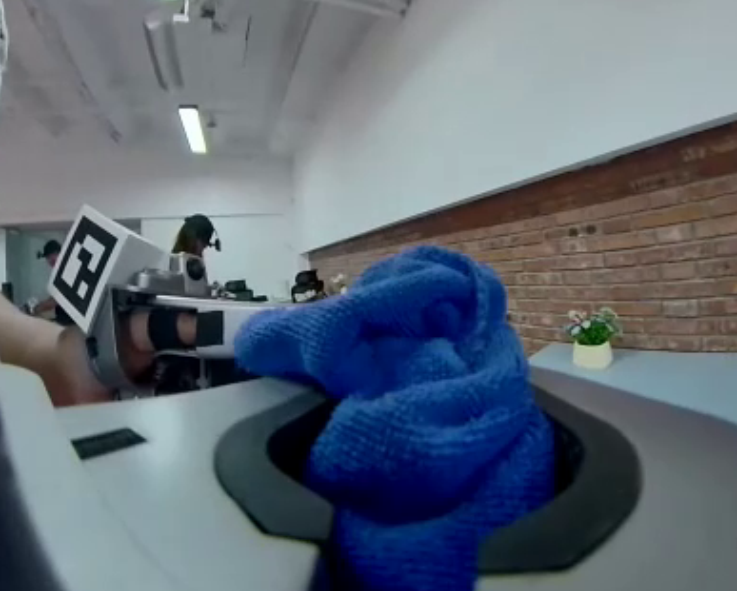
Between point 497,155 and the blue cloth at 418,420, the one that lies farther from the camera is point 497,155.
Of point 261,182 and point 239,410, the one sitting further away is point 261,182.
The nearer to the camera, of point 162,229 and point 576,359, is point 576,359.
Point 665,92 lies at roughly 37 centimetres from the camera.
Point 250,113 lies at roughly 312 centimetres from the camera.
